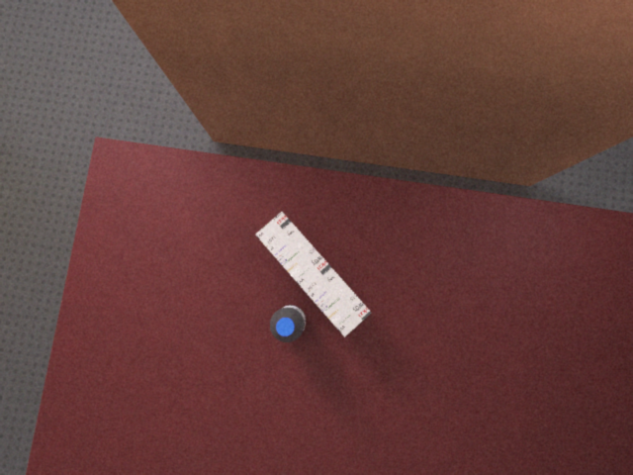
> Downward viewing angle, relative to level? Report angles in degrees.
84
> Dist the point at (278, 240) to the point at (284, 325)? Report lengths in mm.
152
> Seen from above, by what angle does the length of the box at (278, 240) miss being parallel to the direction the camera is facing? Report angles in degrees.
39
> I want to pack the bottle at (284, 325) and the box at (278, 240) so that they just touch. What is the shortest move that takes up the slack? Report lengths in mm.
32
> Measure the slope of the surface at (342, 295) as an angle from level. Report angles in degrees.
0
